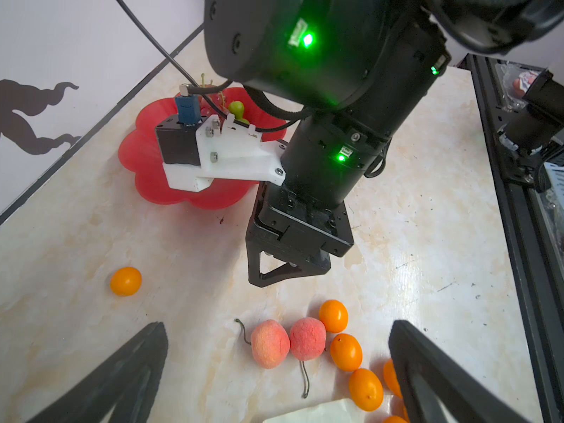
[INFO] the point at [201, 327] z-depth (millimetres): 283
[INFO] the point at [231, 398] z-depth (millimetres): 254
[INFO] the point at [234, 307] z-depth (millimetres): 296
